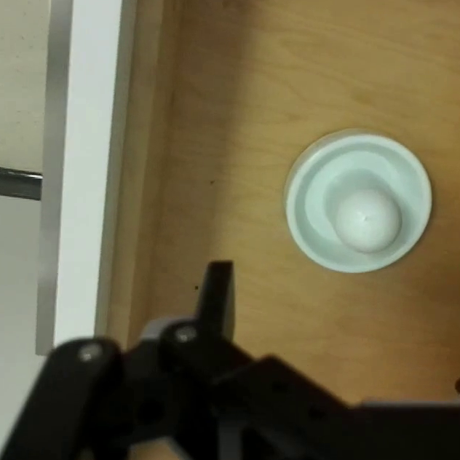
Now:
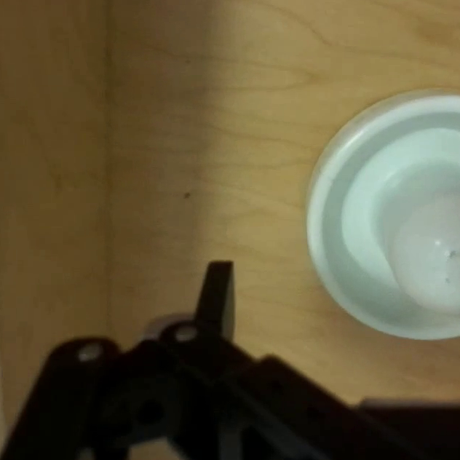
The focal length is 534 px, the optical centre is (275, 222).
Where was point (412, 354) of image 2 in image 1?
[342, 284]
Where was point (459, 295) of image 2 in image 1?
[369, 240]
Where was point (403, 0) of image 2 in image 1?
[346, 78]
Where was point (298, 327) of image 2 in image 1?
[274, 267]
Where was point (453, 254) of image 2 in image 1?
[366, 218]
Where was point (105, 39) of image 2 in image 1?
[173, 88]
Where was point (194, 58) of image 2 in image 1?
[224, 102]
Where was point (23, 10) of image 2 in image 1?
[160, 85]
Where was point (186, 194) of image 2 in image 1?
[212, 182]
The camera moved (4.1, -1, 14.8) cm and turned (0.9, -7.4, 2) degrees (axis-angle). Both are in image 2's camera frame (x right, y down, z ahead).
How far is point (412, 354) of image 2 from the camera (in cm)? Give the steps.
Same point in image 1: (342, 284)
Lens distortion: small
Corrected for the turn = (342, 284) rotated by (-0.9, 7.4, -2) degrees = (416, 291)
Disparity in y = 291 − 354 = -63 px
Pixels from centre = 291 − 222 = 69 px
Depth = (focal length × move down − pixels from centre × move ahead) / disparity = (534 × (-1) − 69 × 14.8) / (-63) = (-534 − 1021.2) / (-63) = -1555.2 / (-63) = 24.7 cm
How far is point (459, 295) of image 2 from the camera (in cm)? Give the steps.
Same point in image 1: (369, 240)
Lens distortion: small
Corrected for the turn = (369, 240) rotated by (-0.9, 7.4, -2) degrees = (443, 244)
Disparity in y = 244 − 295 = -51 px
Pixels from centre = 244 − 222 = 22 px
Depth = (focal length × move down − pixels from centre × move ahead) / disparity = (534 × (-1) − 22 × 14.8) / (-51) = (-534 − 325.6) / (-51) = -859.6 / (-51) = 16.9 cm
